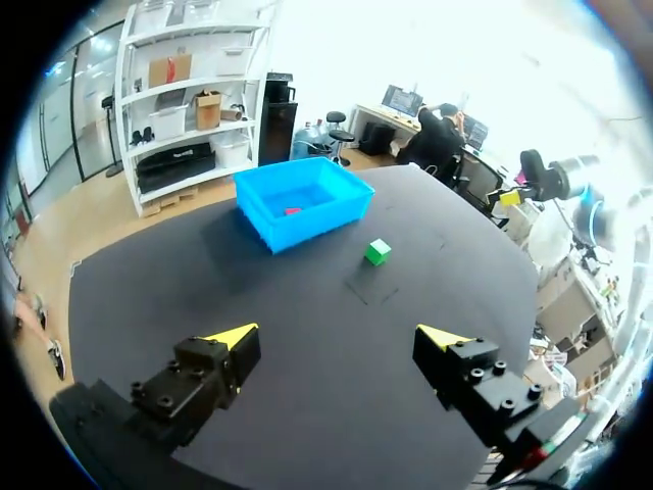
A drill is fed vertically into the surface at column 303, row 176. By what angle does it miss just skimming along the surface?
4°
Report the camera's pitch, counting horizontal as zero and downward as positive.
43°
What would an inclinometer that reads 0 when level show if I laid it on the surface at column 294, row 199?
3°
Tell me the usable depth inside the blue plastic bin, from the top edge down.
0.066 meters
